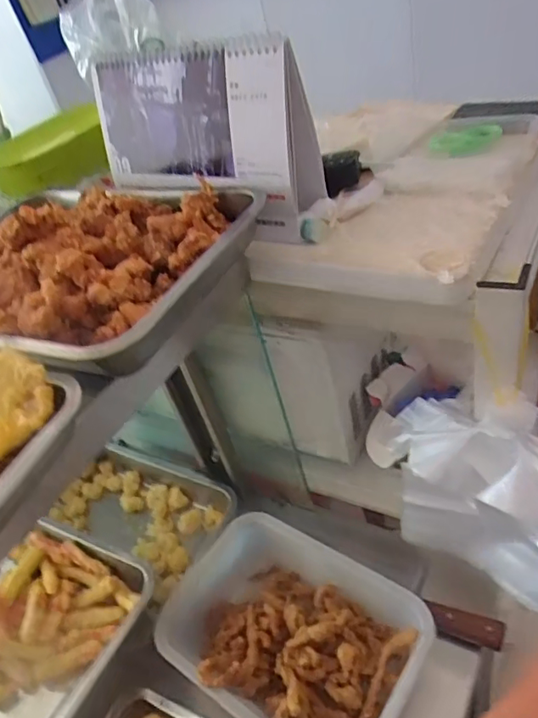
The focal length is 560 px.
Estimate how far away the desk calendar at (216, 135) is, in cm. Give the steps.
Opposite edges: (103, 138), (317, 138)
Physical span: about 22.6 cm
Span in pixels = 317 - 103 = 214 px
Distance from the camera = focal length * physical span / span in pixels = 560 * 22.6 / 214 = 59.1 cm
